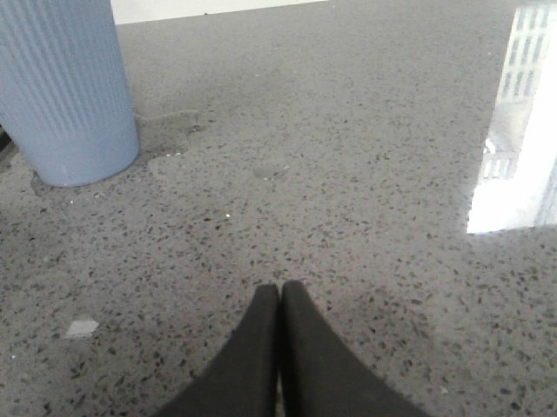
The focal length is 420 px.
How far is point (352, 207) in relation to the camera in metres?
0.204

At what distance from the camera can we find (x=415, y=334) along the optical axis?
0.484ft

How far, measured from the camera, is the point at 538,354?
0.138 meters

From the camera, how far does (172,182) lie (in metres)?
0.232

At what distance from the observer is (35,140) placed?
0.709 feet

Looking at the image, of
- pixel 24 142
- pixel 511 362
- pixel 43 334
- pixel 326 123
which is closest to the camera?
pixel 511 362

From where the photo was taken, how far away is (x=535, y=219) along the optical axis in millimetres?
188

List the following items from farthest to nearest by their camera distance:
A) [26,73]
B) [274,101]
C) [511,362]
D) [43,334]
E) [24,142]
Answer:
[274,101]
[24,142]
[26,73]
[43,334]
[511,362]

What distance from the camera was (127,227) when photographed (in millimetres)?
205

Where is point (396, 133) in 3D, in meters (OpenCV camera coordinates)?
(0.068, -0.039, 0.255)

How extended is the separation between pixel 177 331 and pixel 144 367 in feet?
0.054

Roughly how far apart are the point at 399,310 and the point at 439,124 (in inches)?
5.66

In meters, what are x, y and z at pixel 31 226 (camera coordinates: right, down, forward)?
(-0.122, 0.013, 0.210)

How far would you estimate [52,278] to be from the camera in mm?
182

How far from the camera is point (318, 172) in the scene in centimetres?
22.9

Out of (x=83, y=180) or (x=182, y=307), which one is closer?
(x=182, y=307)

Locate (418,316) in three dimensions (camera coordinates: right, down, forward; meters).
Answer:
(0.049, 0.042, 0.153)

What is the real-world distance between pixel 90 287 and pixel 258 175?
0.325 feet

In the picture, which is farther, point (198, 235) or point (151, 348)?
point (198, 235)

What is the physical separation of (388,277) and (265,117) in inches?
6.09

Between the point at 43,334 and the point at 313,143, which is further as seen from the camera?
the point at 313,143

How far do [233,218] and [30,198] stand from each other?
114mm
